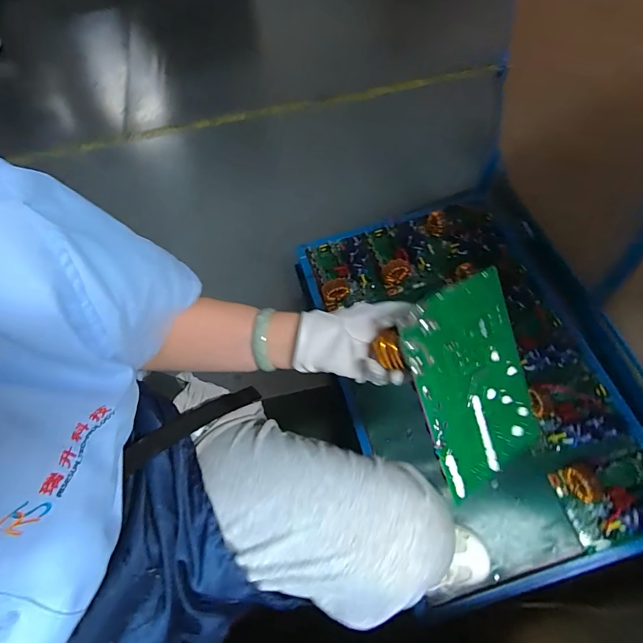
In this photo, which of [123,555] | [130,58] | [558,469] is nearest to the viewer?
[123,555]

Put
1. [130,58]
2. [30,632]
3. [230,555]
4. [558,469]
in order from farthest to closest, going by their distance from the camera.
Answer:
1. [130,58]
2. [558,469]
3. [230,555]
4. [30,632]

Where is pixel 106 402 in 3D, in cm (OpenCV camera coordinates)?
(-13.7, 5.1, 23.9)

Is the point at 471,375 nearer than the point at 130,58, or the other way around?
the point at 471,375

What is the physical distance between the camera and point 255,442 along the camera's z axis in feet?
1.371

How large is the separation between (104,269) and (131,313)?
1.43 inches

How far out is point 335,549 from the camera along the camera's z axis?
0.321m

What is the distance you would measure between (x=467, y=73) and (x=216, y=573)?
187.2 cm

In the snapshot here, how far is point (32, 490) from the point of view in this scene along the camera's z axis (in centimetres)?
20.5

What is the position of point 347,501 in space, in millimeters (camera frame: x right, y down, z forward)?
(23, 160, 332)

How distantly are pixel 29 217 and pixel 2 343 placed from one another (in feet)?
0.214

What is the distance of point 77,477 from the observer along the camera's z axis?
0.230 metres

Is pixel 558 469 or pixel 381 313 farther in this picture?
pixel 558 469

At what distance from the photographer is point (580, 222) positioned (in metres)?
0.714

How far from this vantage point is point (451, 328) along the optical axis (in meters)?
0.356

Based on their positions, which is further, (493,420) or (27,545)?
(493,420)

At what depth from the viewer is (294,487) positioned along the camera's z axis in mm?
353

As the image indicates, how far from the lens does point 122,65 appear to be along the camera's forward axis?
1.923 metres

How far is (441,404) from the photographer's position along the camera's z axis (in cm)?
35.3

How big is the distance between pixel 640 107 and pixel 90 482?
28.97 inches

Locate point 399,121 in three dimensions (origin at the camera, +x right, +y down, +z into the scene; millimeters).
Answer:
(326, -840, 1572)

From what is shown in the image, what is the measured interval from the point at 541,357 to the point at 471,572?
0.426m

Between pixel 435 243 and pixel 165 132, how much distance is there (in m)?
1.247
